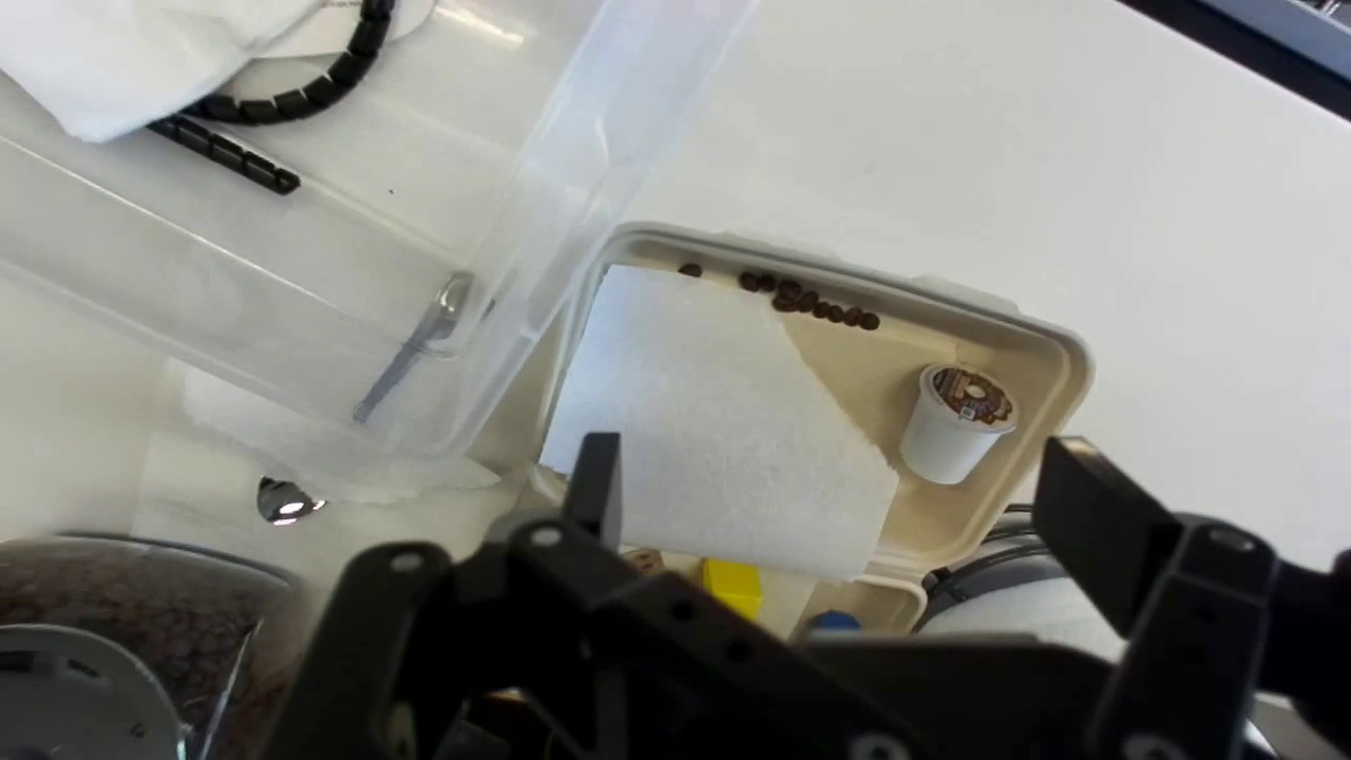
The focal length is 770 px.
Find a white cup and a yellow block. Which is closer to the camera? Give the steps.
White cup: at (964, 415), depth ≈ 36.3 cm
Yellow block: at (729, 576), depth ≈ 43.0 cm
Compare the depths: 36.3 < 43.0
Closer to the camera: white cup
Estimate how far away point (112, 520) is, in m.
0.409
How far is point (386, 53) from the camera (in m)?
0.305
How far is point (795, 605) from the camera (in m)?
0.463
